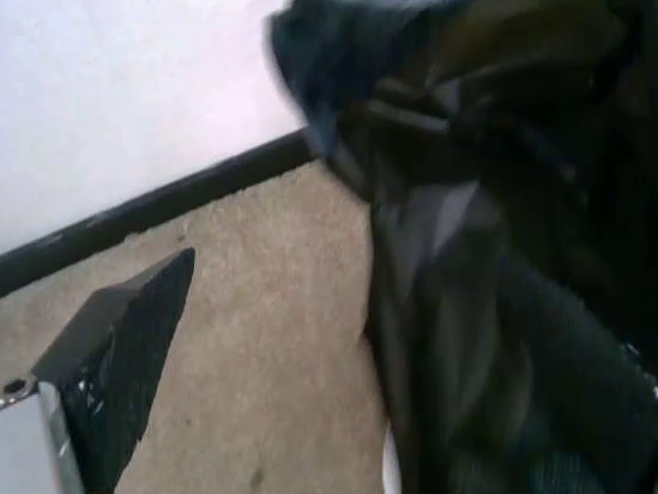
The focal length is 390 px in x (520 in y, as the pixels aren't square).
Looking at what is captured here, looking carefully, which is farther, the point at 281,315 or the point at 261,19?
the point at 281,315

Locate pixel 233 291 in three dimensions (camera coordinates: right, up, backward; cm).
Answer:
(-13.4, -4.7, -53.6)

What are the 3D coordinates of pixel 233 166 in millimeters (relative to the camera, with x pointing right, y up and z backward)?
(-141, 89, -569)

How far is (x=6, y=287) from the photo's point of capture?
1.718 feet

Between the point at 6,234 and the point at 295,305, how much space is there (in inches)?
15.06

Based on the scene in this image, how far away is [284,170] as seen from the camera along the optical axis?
2.012ft

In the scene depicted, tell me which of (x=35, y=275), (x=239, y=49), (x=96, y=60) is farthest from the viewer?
(x=35, y=275)

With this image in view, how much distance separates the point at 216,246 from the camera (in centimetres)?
56.5

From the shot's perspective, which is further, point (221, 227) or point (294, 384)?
point (221, 227)

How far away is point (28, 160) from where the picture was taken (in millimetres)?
434

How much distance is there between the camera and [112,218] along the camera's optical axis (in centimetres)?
53.3

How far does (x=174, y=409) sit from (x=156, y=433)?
0.093 feet

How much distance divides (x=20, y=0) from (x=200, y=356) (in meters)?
0.334

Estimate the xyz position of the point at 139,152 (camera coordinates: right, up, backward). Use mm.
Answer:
(-244, 91, -492)

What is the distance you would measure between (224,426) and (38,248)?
0.318m

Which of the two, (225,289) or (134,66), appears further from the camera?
(225,289)

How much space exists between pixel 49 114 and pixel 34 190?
0.094 meters

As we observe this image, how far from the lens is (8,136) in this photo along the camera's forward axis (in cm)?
40.8

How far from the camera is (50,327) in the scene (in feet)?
1.679

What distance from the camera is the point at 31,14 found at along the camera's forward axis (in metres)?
0.351

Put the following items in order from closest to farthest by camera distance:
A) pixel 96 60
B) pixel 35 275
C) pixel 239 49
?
1. pixel 96 60
2. pixel 239 49
3. pixel 35 275

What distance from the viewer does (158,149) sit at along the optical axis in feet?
1.642

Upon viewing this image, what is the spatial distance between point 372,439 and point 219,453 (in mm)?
181
